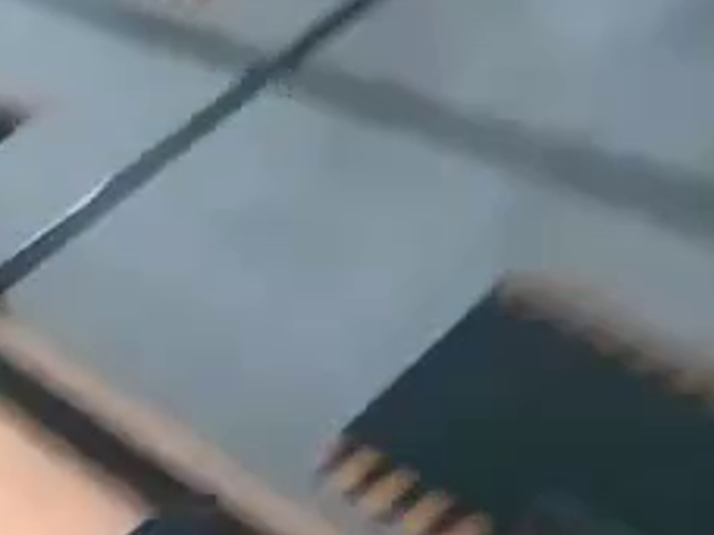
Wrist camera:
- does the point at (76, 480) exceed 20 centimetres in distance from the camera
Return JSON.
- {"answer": true}
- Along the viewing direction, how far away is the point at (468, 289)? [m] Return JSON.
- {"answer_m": 1.736}
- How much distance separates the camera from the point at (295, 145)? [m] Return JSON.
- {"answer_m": 2.084}
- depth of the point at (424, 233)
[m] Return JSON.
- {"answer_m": 1.855}
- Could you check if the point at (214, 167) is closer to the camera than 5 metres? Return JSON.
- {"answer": true}
